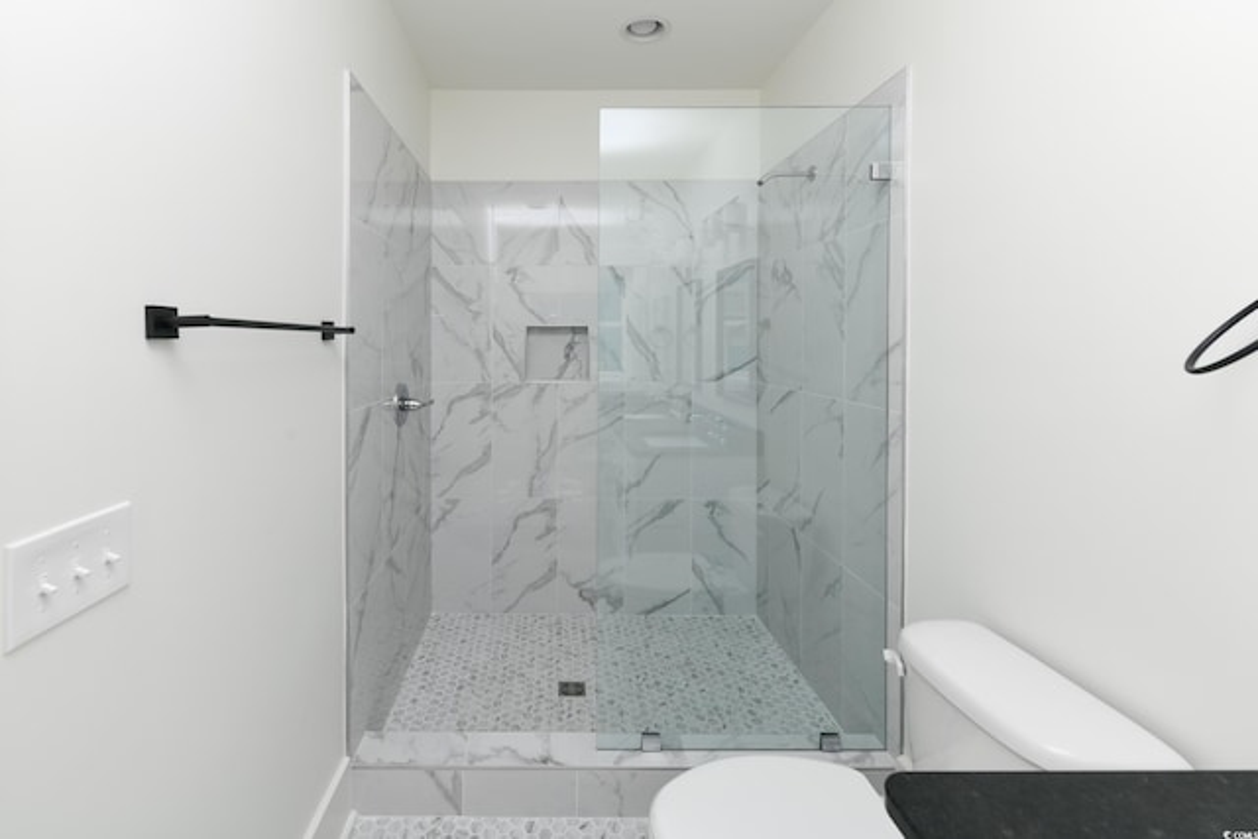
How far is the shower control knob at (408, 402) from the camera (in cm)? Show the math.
Opposite edges: (394, 424), (430, 398)
Real span: about 15.5 cm
Span in pixels = sqrt((430 - 394)^2 + (424 - 398)^2) = 44 px
Focal length: about 760 px
Depth = focal length * real span / span in pixels = 760 * 15.5 / 44 = 267.7 cm
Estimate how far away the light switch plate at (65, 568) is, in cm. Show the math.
Opposite edges: (130, 503), (5, 653)
Real span: about 23.3 cm
Span in pixels = sqrt((130 - 5)^2 + (653 - 503)^2) = 195 px
Depth = focal length * real span / span in pixels = 760 * 23.3 / 195 = 90.8 cm
